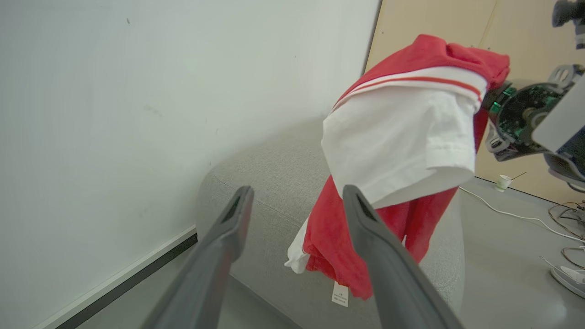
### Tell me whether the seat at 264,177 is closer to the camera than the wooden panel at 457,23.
Yep.

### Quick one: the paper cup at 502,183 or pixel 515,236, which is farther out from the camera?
The paper cup at 502,183.

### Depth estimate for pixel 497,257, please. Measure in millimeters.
795 millimeters.

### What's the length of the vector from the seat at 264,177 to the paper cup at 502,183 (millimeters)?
1341 millimeters.

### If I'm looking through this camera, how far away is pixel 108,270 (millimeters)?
502 millimeters.

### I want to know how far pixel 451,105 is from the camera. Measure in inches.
5.5 inches.

